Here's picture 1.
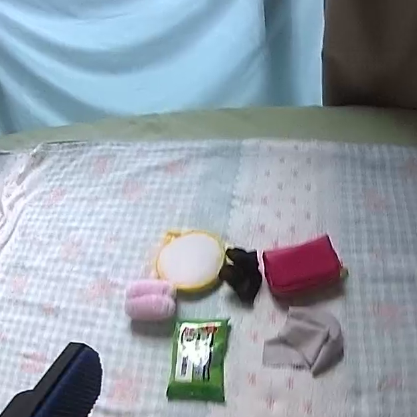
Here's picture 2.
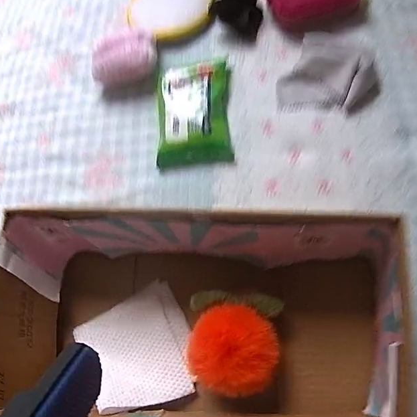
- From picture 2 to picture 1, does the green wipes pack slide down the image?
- Yes.
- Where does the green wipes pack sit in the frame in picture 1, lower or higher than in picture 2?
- Lower.
